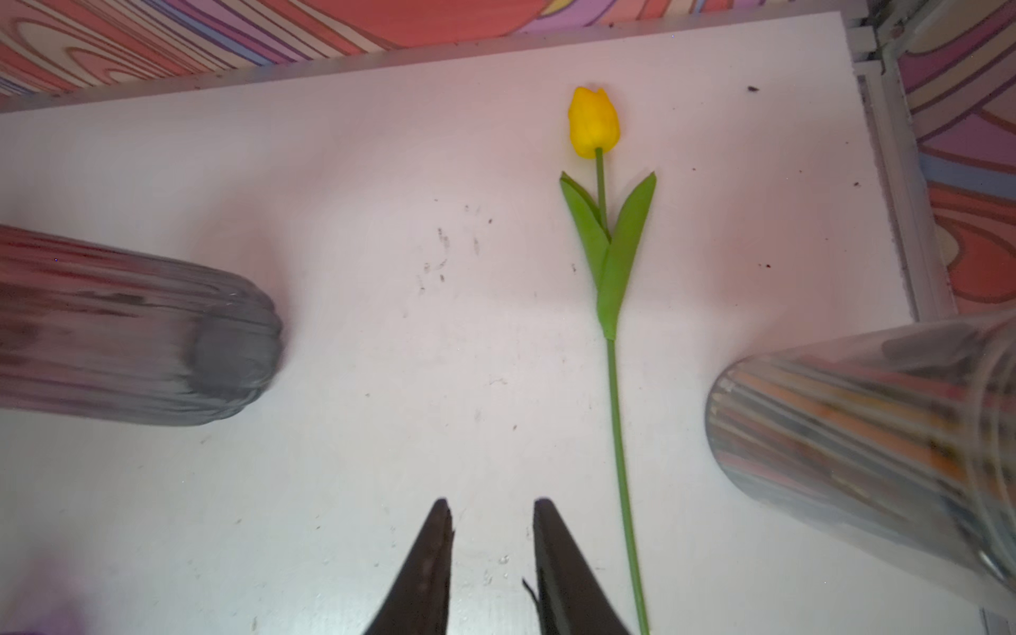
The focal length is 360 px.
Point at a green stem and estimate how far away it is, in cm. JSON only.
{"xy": [601, 181], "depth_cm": 26.0}
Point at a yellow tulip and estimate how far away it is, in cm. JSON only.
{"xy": [590, 113], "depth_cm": 25.6}
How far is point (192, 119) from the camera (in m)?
0.341
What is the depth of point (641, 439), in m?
0.228
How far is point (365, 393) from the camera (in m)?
0.260
